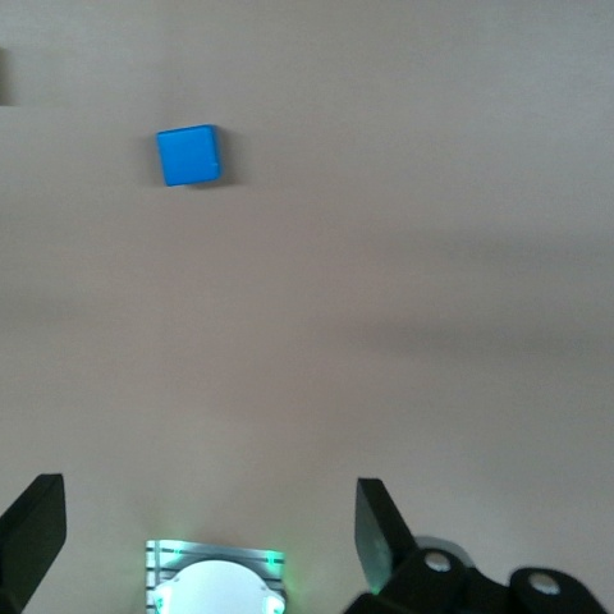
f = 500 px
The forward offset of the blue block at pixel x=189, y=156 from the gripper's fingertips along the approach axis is 31.7 centimeters.
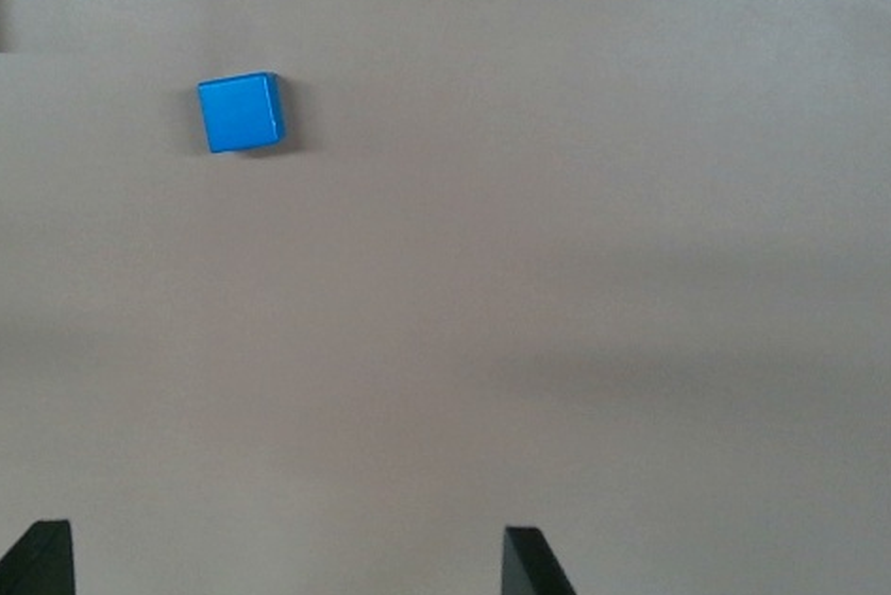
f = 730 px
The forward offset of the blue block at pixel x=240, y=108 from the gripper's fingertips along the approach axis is 36.8 centimeters.
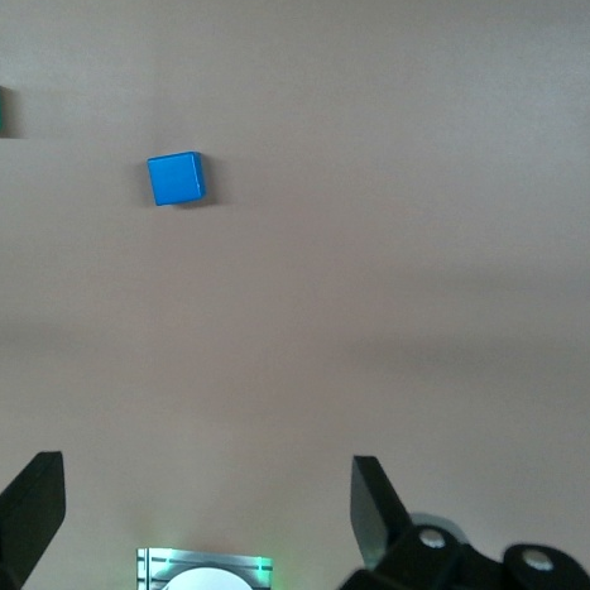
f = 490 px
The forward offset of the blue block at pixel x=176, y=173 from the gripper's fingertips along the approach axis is 36.7 centimeters.
